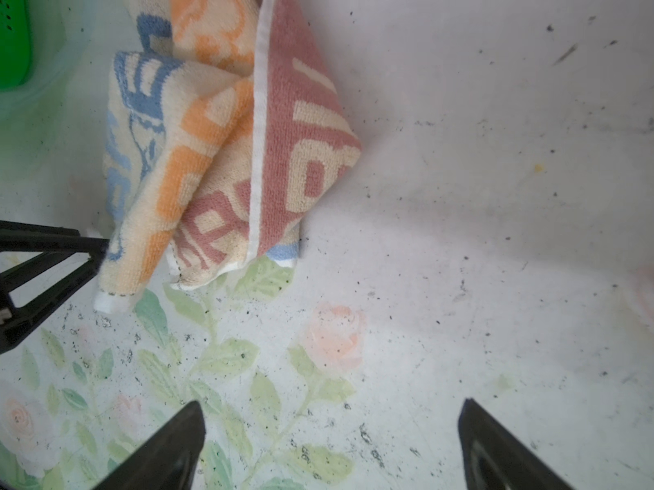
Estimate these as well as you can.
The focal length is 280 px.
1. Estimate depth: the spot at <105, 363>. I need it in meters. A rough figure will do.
0.26 meters.
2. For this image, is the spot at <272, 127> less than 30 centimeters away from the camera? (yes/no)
Yes.
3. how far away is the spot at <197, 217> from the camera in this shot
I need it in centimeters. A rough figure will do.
15 centimeters.
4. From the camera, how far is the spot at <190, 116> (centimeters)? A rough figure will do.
12 centimeters.
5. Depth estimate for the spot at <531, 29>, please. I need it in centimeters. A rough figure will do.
14 centimeters.
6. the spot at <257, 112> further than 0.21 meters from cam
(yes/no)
No.
